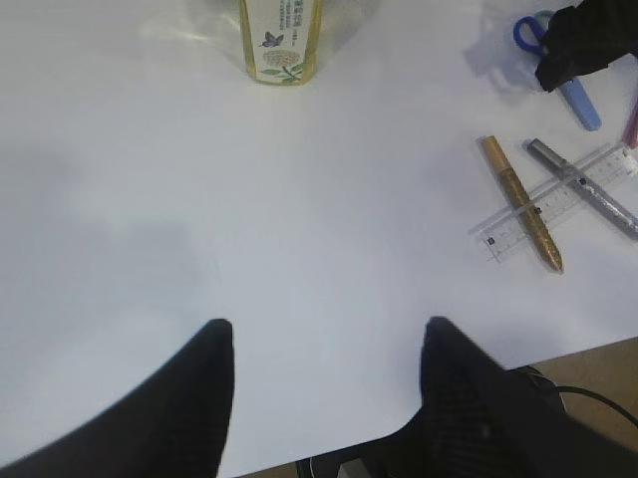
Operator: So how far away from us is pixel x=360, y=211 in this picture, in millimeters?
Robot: About 412 mm
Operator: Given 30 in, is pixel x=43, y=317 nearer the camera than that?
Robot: Yes
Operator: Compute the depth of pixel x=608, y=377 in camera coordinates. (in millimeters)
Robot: About 1175 mm
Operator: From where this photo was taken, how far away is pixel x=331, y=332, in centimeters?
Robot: About 39.0 cm
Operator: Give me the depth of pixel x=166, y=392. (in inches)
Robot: About 3.3 in
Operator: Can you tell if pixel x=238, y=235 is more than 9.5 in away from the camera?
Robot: Yes
